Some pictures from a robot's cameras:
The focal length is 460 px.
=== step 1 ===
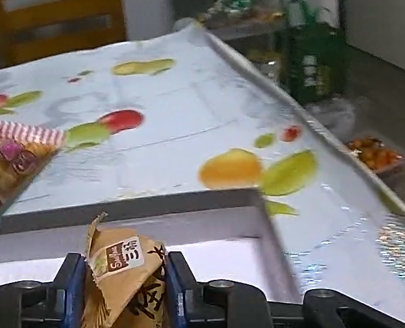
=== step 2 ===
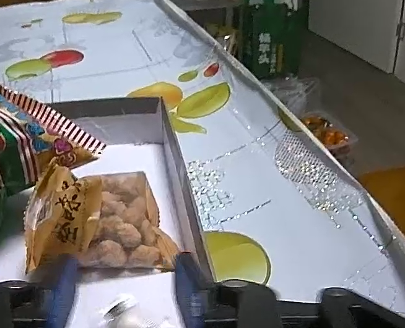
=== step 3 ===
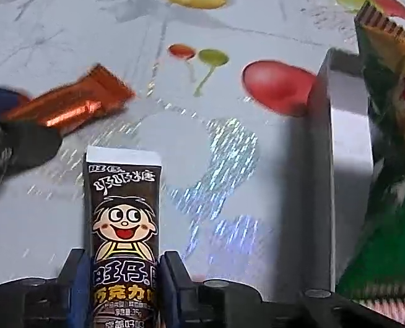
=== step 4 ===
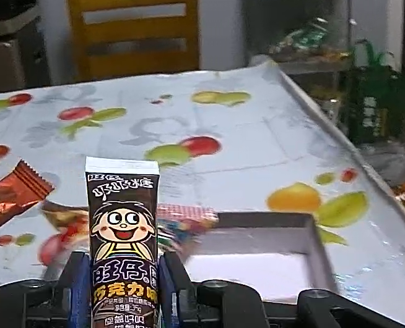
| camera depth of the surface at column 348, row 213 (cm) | 39.4 |
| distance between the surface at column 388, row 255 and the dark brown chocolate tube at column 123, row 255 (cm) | 25.9 |
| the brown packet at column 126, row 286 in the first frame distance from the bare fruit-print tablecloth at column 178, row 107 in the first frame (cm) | 38.0 |
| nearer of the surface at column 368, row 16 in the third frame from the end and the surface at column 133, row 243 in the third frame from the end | surface at column 133, row 243 in the third frame from the end |
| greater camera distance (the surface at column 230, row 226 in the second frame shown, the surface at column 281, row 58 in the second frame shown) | surface at column 281, row 58 in the second frame shown |
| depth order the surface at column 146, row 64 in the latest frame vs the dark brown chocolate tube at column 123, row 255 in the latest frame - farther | surface at column 146, row 64 in the latest frame |
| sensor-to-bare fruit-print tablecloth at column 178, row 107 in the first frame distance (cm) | 49.4 |
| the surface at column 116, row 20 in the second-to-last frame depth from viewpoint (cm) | 30.3 |
